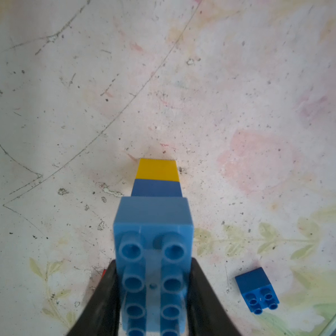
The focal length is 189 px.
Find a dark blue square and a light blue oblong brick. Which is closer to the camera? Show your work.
Dark blue square: at (257, 288), depth ≈ 19.4 cm
Light blue oblong brick: at (153, 221), depth ≈ 7.4 cm
Depths: 7.4 < 19.4
Answer: light blue oblong brick
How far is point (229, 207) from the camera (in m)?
0.183
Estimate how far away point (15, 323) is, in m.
0.258
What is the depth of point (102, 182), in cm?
17.8
